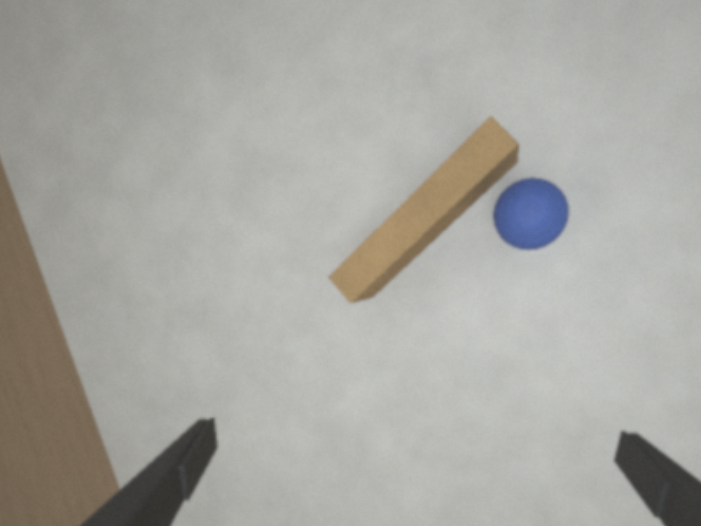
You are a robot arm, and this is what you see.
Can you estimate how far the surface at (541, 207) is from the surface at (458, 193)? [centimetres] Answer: 7.1 cm
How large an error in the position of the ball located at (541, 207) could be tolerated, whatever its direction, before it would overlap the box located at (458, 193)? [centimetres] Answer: 1.6 cm
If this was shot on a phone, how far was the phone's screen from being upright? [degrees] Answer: 69°
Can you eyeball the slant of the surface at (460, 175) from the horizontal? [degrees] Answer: 0°
